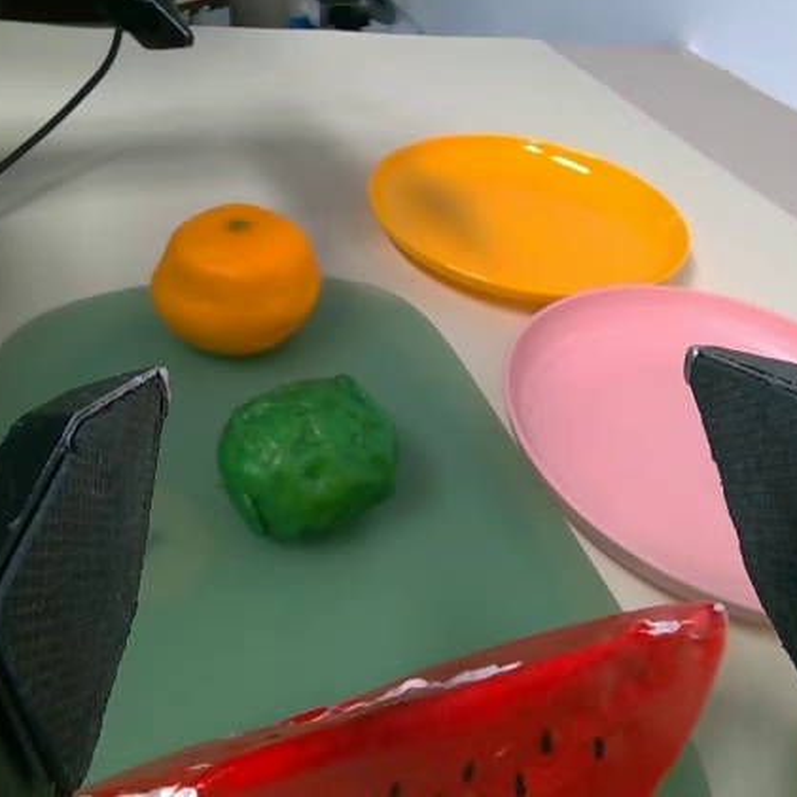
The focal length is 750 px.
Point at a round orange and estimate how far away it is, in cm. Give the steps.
Location: (237, 281)
Opposite edges: (168, 248), (310, 314)
Span in the image = √((310 − 168)² + (314 − 248)²) = 157 px
Physical span ≈ 6.6 cm
Distance from the camera = focal length × physical span / span in the image = 750 × 6.6 / 157 = 31.5 cm
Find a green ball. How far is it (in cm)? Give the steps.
Location: (309, 451)
Opposite edges: (230, 498), (388, 420)
Span in the image = √((388 − 230)² + (498 − 420)²) = 176 px
Physical span ≈ 5.9 cm
Distance from the camera = focal length × physical span / span in the image = 750 × 5.9 / 176 = 25.1 cm
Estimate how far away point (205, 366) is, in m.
0.327
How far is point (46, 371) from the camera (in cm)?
31.3
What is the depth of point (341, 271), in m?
0.405
